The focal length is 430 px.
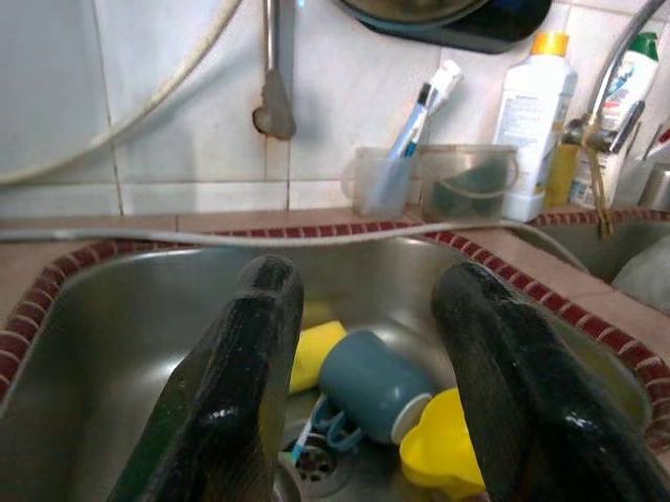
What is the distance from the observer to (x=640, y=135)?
0.69 metres

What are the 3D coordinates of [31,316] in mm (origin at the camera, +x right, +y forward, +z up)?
(-210, 286, -46)

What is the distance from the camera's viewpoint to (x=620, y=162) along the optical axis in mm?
619

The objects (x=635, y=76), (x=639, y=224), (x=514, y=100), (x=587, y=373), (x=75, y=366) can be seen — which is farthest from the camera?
(x=639, y=224)

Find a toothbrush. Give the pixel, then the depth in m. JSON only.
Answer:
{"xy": [305, 438], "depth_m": 0.396}

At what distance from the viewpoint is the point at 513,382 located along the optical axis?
0.07m

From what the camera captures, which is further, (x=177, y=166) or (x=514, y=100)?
(x=514, y=100)

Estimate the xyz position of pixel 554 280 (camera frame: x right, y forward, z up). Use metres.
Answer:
(0.204, 0.398, -0.030)

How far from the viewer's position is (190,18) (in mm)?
412

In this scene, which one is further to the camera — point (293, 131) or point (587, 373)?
point (293, 131)

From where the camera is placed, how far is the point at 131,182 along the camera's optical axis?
451mm

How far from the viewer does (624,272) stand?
62.0 cm

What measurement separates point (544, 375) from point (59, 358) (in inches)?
13.32

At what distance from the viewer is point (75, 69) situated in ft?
1.30

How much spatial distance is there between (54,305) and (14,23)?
0.26 m

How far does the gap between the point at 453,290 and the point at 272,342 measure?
0.05 m

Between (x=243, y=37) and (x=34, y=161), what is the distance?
24.1cm

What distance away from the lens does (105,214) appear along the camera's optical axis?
0.45 metres
